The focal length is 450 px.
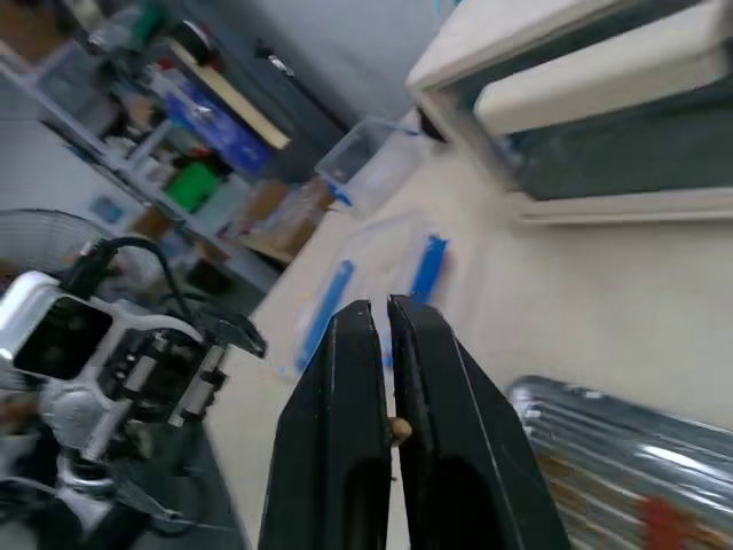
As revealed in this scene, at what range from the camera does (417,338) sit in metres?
0.076

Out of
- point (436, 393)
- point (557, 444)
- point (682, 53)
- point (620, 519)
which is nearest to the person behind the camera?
point (436, 393)

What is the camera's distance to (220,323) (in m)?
0.289

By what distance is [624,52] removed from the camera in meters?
0.203

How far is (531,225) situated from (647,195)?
0.140 meters

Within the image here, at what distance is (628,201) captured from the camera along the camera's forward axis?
31.8 cm

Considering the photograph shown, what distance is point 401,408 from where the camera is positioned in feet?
0.245

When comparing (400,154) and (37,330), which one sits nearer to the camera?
(37,330)

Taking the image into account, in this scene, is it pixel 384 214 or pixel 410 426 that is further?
pixel 384 214

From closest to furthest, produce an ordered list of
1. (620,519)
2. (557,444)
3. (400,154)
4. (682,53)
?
1. (682,53)
2. (620,519)
3. (557,444)
4. (400,154)

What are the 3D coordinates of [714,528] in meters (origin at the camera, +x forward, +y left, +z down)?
(0.210, -0.167, 0.118)

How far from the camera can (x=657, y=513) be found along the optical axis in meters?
0.228

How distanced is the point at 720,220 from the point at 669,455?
0.171 metres

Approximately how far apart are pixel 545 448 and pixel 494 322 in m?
0.131

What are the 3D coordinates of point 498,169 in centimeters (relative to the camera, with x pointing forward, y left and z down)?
(38.6, -12.0, -9.4)

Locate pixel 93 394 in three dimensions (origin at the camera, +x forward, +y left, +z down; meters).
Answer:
(0.272, 0.162, 0.071)

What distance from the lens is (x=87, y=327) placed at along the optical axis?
0.257 metres

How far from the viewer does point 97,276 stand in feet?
0.828

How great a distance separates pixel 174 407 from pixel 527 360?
0.832 feet

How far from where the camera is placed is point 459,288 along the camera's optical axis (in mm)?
460

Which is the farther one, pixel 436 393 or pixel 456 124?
pixel 456 124

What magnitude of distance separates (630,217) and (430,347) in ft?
1.053

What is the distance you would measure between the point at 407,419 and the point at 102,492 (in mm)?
407
